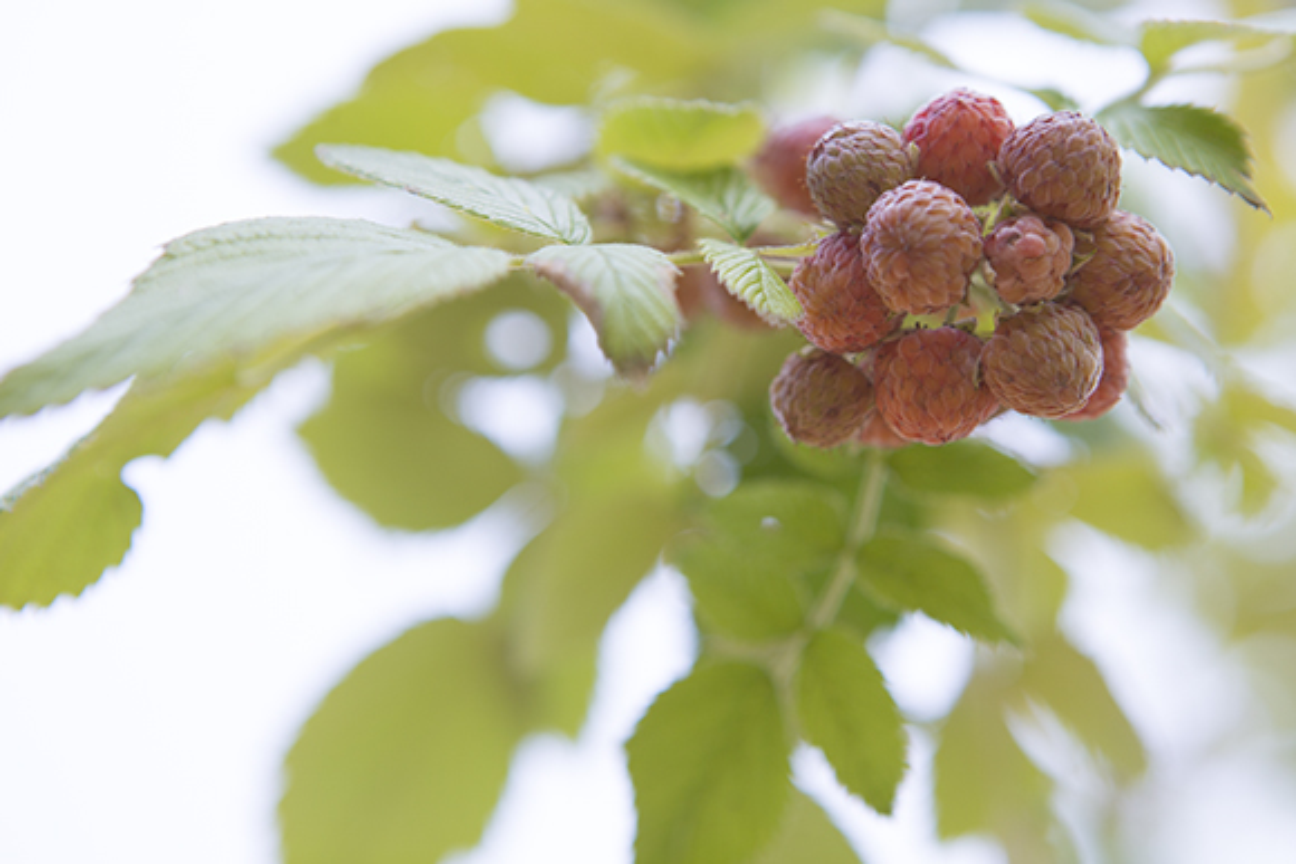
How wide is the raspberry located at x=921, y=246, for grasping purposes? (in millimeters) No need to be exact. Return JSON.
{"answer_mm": 12}

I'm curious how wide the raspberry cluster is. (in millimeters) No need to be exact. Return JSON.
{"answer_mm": 36}

